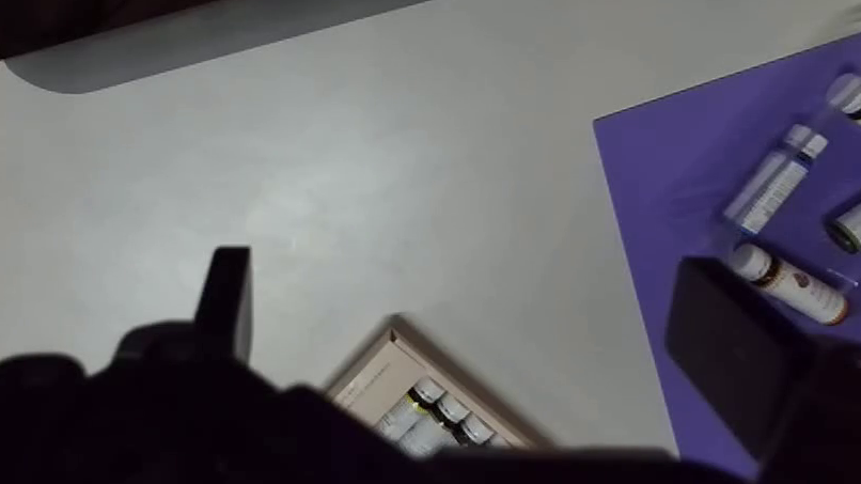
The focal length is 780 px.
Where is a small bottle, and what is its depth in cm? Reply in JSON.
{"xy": [763, 267], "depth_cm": 51.4}
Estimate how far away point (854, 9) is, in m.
0.494
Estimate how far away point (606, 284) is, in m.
0.549
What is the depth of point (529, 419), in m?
0.578
